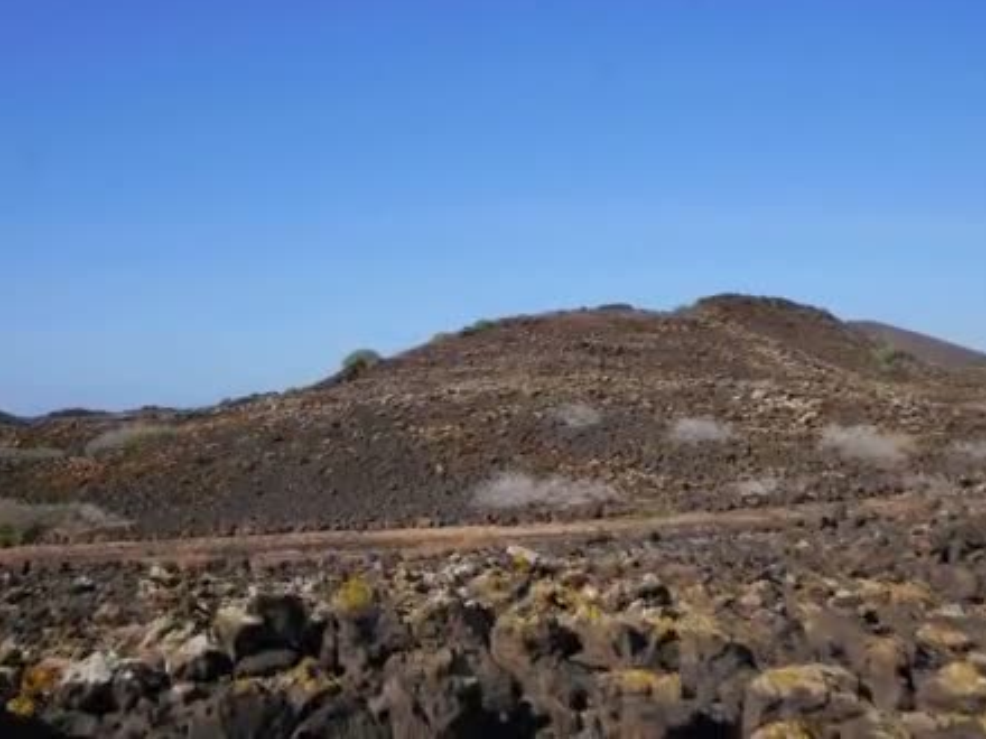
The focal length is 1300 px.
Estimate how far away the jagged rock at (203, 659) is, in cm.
663.7
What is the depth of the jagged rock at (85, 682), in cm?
613.5
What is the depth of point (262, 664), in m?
6.715
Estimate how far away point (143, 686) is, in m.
6.240
